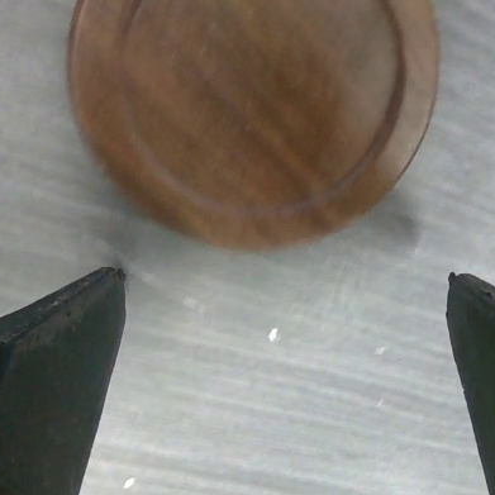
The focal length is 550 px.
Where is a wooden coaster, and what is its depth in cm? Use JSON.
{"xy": [255, 60], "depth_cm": 13.0}
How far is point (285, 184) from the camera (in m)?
0.143
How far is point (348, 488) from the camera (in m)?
0.201
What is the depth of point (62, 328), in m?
0.110
